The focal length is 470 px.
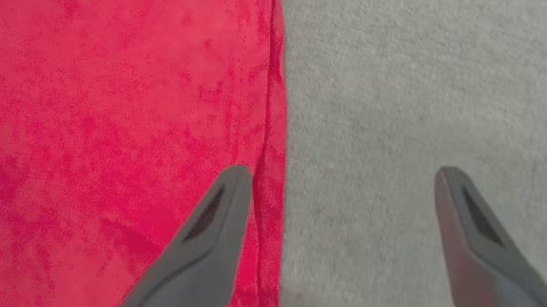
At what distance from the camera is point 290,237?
0.721 feet

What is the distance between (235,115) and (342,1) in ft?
0.26

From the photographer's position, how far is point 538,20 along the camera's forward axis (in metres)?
0.23

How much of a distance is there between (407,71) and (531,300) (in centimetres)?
16.9

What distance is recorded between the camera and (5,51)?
0.763 feet

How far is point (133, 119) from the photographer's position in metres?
0.23

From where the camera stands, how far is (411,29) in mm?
229

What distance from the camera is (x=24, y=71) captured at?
0.23 m

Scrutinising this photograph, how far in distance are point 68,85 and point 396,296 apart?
17.8cm

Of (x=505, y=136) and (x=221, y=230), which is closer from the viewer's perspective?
(x=221, y=230)

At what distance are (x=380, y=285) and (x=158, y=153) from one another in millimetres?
115

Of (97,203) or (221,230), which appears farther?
(97,203)

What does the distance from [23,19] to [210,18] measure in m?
0.09

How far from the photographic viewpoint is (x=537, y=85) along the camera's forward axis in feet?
0.72

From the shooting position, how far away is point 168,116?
0.23m

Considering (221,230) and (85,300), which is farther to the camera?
(85,300)

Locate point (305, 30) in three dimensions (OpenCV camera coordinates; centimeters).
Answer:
(1.6, -6.1, 23.1)

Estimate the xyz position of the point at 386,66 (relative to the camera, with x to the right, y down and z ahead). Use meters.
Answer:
(0.056, -0.043, 0.226)

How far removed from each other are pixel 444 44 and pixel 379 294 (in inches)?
4.88

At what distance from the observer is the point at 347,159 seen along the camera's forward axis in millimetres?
221

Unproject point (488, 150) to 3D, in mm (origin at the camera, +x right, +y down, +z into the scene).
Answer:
(103, -1, 217)
